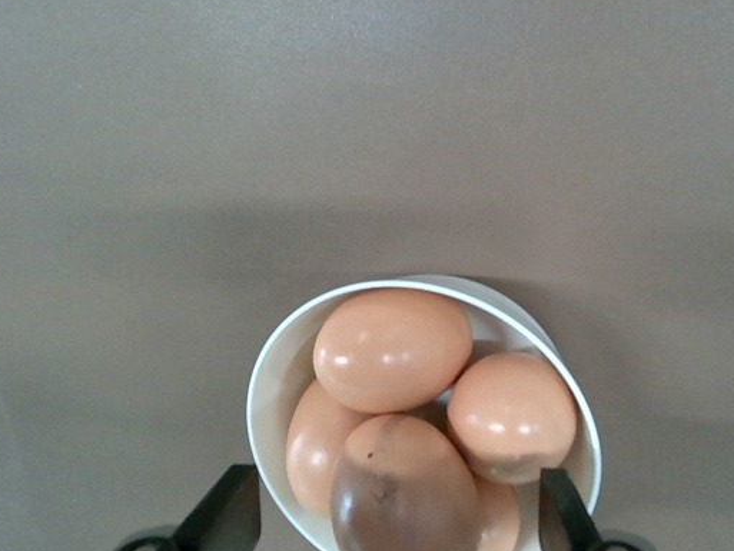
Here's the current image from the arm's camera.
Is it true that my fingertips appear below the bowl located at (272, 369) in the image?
Yes.

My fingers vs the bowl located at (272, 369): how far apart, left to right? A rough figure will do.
Left by 5 cm.

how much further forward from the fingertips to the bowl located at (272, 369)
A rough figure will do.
3 cm.

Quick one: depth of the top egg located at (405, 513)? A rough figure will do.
15 cm.

